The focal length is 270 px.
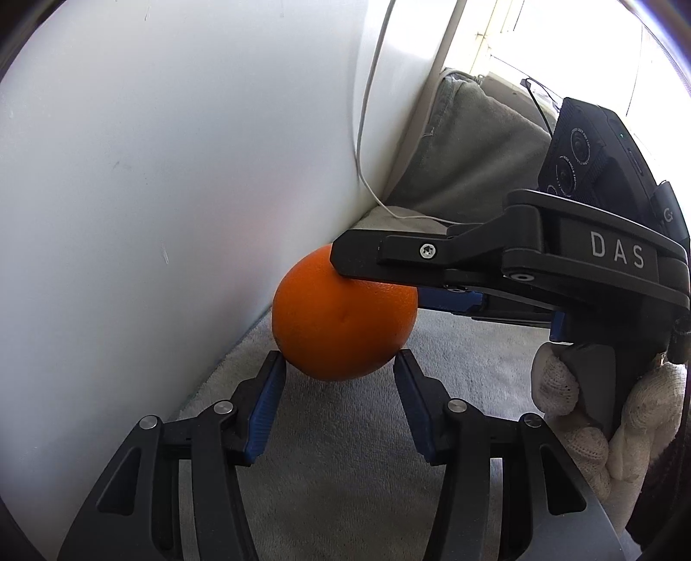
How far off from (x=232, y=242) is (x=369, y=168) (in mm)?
166

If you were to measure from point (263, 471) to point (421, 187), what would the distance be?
36.5cm

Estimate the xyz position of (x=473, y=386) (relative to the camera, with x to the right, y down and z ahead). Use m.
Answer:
(0.097, 0.072, 0.166)

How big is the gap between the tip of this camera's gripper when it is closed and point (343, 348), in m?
0.032

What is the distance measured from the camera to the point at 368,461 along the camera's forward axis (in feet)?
0.378

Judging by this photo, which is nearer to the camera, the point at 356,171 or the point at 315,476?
the point at 315,476

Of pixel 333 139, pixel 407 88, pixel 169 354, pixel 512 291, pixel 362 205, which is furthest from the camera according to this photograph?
pixel 362 205

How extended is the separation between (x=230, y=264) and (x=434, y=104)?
31.2 cm

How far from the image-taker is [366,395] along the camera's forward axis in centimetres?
14.4

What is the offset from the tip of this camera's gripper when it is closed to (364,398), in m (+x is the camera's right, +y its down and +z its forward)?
(0.014, 0.029, 0.011)

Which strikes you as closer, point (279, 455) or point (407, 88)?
point (279, 455)

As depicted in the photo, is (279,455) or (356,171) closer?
(279,455)

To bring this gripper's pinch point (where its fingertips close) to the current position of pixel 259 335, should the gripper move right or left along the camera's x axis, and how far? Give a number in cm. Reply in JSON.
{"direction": "left", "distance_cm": 5.1}

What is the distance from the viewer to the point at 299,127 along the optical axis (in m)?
0.101

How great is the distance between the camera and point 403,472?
0.373 feet

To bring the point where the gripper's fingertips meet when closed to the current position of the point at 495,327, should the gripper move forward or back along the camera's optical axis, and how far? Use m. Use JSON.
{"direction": "forward", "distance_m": 0.088}

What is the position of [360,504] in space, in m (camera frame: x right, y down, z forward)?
(0.010, 0.106, 0.098)

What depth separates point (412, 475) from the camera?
4.46 inches

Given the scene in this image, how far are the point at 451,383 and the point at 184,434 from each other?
0.531 ft

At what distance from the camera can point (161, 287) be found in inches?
3.02

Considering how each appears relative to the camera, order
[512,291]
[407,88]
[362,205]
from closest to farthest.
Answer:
[512,291] → [407,88] → [362,205]

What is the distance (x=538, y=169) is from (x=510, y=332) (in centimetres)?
22.1

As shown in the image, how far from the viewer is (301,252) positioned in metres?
0.183

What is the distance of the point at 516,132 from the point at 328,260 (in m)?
0.324

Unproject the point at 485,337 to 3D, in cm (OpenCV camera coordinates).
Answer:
(12.7, 4.4, 20.5)

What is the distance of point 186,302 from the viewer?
0.304ft

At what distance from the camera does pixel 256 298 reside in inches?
5.96
